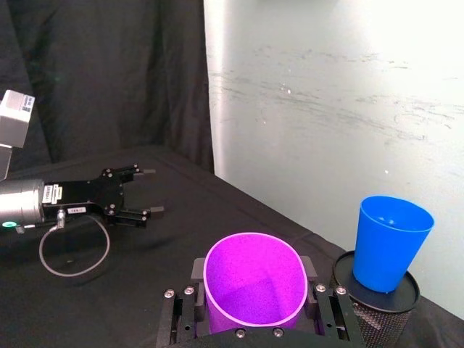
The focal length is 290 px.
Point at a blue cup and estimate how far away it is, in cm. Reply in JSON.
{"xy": [387, 231], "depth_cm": 24.6}
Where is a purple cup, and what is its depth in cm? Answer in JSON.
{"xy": [254, 272], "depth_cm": 16.9}
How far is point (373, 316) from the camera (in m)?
0.266
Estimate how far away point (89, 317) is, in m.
0.351
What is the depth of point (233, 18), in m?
0.930
